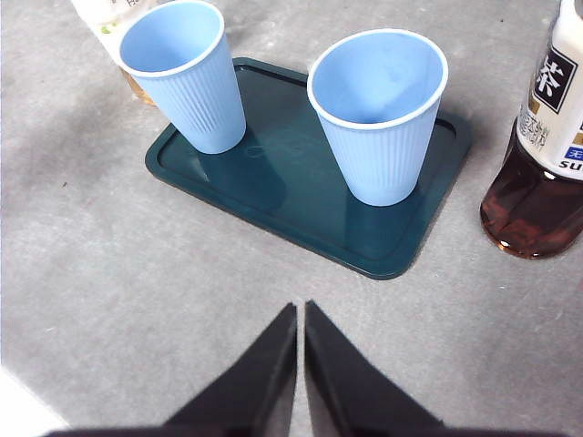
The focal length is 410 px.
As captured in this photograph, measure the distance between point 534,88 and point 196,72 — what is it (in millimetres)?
211

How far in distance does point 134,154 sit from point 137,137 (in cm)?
2.1

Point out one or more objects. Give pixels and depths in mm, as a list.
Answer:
- tray [301,177]: 349 mm

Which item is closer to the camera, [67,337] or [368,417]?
[368,417]

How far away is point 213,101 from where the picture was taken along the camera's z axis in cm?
32.0

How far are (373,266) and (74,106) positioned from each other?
1.241 feet

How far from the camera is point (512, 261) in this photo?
28.5 centimetres

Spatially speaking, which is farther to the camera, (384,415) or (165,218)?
(165,218)

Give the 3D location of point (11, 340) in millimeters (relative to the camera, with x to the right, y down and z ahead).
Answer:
(-230, 99, 329)

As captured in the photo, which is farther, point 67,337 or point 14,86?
point 14,86

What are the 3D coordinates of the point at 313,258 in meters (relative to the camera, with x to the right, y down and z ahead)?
(0.011, 0.031, 0.314)

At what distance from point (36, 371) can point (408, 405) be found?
334 mm

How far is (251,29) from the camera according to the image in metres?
0.46

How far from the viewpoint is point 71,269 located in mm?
351

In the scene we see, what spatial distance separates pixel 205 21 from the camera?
320 millimetres

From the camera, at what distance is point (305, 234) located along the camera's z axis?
320 millimetres

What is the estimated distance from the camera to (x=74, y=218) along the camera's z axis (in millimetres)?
379

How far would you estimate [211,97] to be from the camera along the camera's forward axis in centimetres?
31.6
